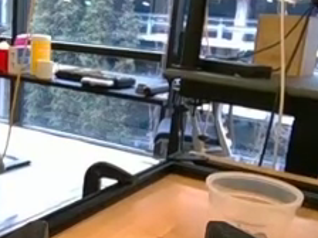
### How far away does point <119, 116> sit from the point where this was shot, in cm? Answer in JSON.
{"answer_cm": 356.5}

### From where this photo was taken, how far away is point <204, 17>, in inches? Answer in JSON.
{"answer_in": 49.1}

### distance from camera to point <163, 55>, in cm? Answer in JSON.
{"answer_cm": 347.2}

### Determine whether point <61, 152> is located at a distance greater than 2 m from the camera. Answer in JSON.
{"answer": true}

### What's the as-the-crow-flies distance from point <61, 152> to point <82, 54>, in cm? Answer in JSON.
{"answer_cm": 80.0}

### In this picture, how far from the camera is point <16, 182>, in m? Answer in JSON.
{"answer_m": 2.856}

